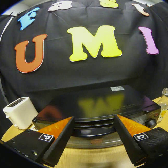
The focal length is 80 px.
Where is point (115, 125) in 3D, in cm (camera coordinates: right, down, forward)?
(5.3, 8.4, 12.1)

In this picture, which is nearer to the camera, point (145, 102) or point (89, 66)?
point (145, 102)

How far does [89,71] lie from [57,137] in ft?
1.388

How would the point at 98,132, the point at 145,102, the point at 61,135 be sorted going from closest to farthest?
the point at 61,135
the point at 98,132
the point at 145,102

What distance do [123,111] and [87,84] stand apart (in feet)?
1.095

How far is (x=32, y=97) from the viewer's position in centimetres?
47.9

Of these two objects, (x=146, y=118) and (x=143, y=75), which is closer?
(x=146, y=118)

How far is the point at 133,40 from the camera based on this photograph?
1.397 feet

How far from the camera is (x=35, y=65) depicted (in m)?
0.459

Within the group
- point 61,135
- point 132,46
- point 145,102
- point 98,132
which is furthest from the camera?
point 132,46

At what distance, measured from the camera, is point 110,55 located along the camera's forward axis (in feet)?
1.488

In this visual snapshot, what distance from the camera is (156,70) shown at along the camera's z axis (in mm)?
439

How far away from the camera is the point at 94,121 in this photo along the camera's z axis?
0.456 feet

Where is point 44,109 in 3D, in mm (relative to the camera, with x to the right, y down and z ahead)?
(-114, 80, 207)

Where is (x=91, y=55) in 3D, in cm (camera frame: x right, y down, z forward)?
(4.1, -18.9, 45.7)

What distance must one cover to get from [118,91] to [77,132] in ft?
0.610

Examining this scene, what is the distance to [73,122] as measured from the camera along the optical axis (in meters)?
0.135

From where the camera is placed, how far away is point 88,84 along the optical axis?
18.39 inches

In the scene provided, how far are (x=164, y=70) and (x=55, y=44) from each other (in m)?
0.867

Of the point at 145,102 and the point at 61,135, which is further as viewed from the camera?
the point at 145,102

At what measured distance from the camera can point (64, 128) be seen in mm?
102

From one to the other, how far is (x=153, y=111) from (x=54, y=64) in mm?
512

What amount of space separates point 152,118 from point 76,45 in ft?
1.743
